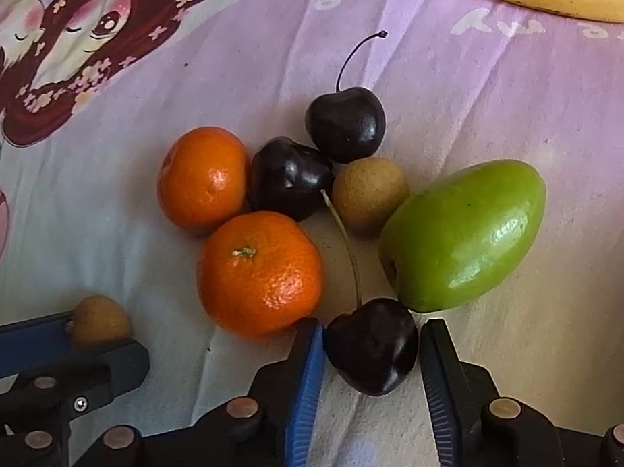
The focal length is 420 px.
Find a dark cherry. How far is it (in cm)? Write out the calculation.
Position in the image: (291, 176)
Edge pixels: (250, 168), (330, 189)
Size in the image = sqrt((330 - 250)^2 + (189 - 168)^2) = 83 px
Physical size ≈ 2.8 cm
Depth = focal length * physical size / size in the image = 420 * 2.8 / 83 = 14.2 cm
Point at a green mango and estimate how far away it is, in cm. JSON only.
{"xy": [463, 234], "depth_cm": 11.1}
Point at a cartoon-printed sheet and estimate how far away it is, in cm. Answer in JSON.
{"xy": [133, 27], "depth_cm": 19.9}
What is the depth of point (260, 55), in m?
0.173
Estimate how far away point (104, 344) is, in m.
0.119
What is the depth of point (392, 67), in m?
0.164
